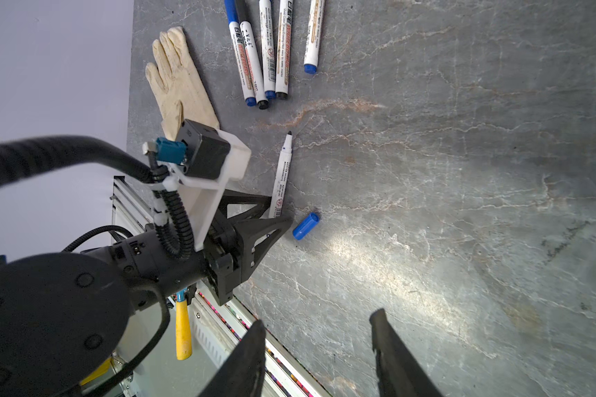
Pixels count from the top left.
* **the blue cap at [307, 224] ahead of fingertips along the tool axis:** 16 cm.
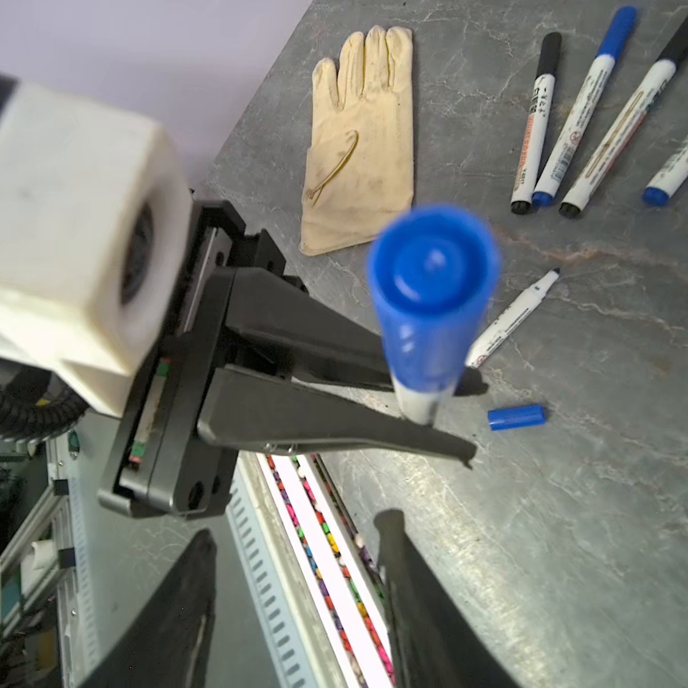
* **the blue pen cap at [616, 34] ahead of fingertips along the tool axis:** 27 cm.
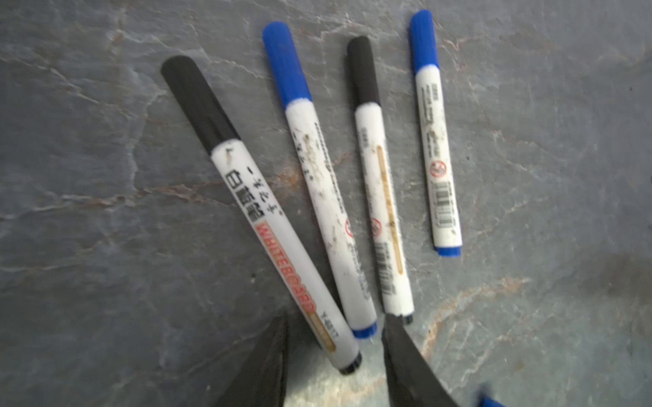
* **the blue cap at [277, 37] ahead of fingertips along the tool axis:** 6 cm.
